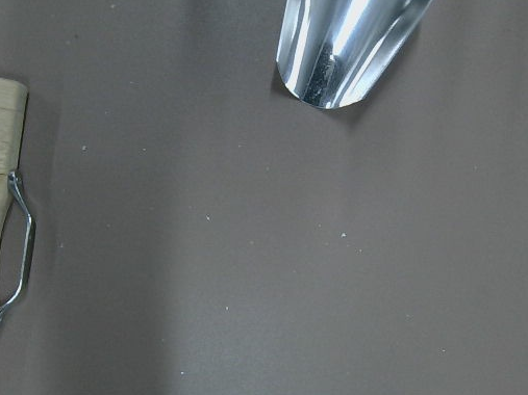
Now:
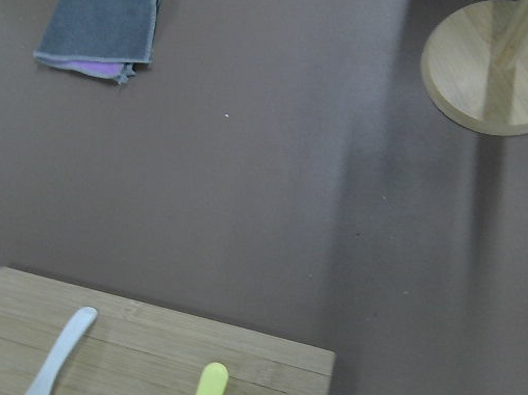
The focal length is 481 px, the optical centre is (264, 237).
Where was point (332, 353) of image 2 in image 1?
[17, 83]
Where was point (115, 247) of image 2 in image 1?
out of view
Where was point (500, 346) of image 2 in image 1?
[221, 66]
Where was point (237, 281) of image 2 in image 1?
out of view
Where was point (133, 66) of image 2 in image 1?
out of view
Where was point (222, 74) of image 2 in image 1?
out of view
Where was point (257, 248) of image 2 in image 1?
out of view
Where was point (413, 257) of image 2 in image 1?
out of view
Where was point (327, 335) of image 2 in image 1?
[18, 65]
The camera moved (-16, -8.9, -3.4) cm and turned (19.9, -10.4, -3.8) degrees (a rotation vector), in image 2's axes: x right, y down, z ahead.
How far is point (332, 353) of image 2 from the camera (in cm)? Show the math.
Same point in image 1: (17, 83)
Lens distortion: small
Without the rotation = (17, 83) rotated by (-19.9, 10.4, 3.8) degrees = (133, 248)
Parallax in x = 133 - 332 = -199 px
Pixels from centre = 133 - 264 = -131 px
Depth = (focal length * move right - pixels from centre * move ahead) / parallax = (481 * (-16) - (-131) * (-3.4)) / (-199) = (-7696 - 445.4) / (-199) = -8141.4 / (-199) = 40.9 cm
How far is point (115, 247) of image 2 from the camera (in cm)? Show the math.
Same point in image 1: out of view, so can't triangulate
Estimated depth ~ 47.3 cm
